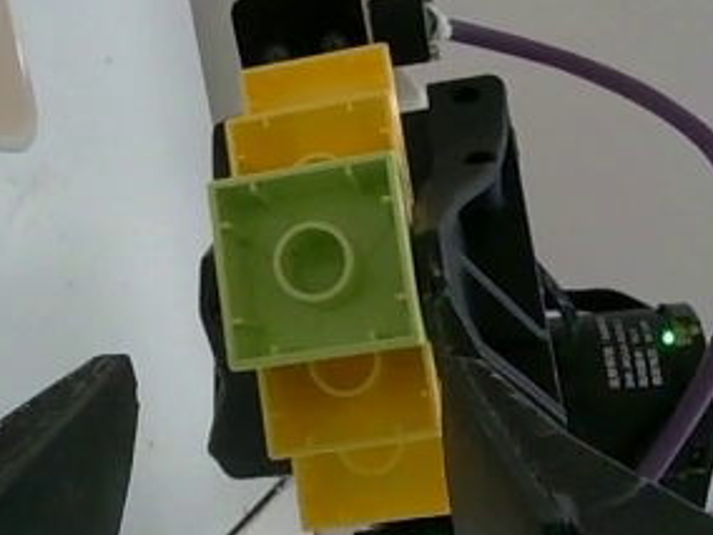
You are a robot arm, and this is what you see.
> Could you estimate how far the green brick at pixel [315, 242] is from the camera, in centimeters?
About 17.0 cm.
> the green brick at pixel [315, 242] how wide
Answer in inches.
1.3 in wide.
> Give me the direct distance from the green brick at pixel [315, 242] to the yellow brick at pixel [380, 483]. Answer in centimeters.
About 5.5 cm apart.
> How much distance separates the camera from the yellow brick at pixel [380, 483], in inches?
The camera is 7.7 in from the yellow brick at pixel [380, 483].
